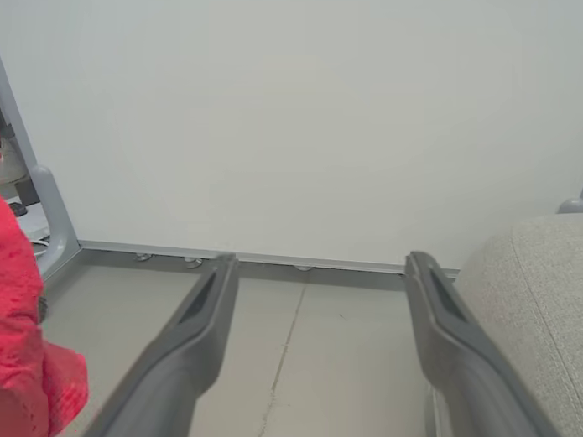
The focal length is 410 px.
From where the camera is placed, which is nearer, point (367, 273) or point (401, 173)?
point (401, 173)

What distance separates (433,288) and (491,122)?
1.898ft

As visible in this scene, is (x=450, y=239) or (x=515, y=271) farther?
(x=450, y=239)

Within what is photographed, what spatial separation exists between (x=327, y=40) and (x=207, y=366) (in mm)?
546

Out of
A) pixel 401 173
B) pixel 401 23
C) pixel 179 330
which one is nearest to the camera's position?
pixel 179 330

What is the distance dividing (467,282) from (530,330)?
123mm

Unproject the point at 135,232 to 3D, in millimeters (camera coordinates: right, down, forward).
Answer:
(-295, 27, 801)

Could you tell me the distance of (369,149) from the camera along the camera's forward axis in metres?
0.634

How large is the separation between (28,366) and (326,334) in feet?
1.637

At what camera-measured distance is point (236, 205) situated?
731mm

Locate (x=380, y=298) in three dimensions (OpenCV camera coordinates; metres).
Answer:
(0.162, 0.146, 0.756)

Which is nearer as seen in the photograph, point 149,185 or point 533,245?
point 533,245

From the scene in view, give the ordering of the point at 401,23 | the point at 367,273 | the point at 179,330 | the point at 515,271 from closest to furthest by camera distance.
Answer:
the point at 179,330, the point at 515,271, the point at 401,23, the point at 367,273

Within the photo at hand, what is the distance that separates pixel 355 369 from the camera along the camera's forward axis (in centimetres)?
62.9

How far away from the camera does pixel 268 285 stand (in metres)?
0.795

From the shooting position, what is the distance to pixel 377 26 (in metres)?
0.531

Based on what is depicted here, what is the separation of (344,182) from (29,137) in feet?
1.774

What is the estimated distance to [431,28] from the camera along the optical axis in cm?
52.3

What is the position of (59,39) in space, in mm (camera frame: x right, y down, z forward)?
(-344, -266, 606)

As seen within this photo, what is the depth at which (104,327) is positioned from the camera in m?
0.725

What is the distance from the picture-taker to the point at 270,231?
2.471 ft

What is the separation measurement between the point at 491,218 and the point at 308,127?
339mm

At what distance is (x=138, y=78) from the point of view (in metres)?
0.624
